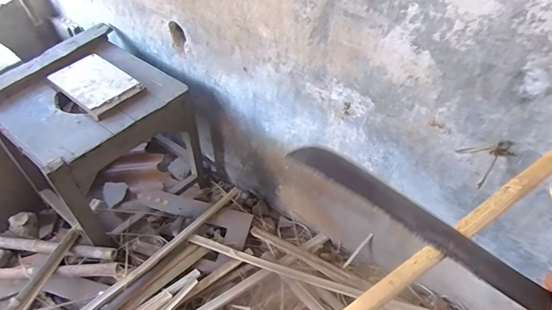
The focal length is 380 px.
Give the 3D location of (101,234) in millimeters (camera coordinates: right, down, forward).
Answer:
(-560, 255, 1171)

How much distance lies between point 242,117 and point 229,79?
115mm

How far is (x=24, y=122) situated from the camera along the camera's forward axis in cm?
93.0

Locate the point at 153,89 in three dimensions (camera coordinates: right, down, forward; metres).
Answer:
(-0.332, -0.175, 1.013)

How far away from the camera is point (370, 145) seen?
2.685 feet

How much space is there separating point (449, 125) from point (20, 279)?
115.3cm

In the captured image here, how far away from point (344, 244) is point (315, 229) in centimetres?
10.5

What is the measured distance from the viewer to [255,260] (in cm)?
107.8

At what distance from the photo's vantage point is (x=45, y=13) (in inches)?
53.97

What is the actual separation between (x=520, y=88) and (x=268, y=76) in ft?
1.622

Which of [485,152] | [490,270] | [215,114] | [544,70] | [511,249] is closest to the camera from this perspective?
[490,270]

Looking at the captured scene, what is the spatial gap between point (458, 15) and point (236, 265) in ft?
2.647

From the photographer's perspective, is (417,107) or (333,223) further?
(333,223)

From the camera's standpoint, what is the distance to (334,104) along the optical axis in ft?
2.679

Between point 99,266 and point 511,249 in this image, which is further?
point 99,266

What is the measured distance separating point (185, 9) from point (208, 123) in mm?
365

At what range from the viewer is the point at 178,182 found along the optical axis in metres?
1.269

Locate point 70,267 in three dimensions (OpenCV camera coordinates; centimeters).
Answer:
(-57.5, 31.4, 101.3)

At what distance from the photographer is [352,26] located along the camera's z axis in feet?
2.223

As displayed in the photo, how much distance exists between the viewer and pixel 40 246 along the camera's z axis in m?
1.081

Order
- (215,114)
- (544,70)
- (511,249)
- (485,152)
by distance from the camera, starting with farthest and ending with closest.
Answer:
(215,114)
(511,249)
(485,152)
(544,70)

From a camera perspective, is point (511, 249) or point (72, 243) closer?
point (511, 249)

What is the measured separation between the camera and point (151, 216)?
1.180 meters
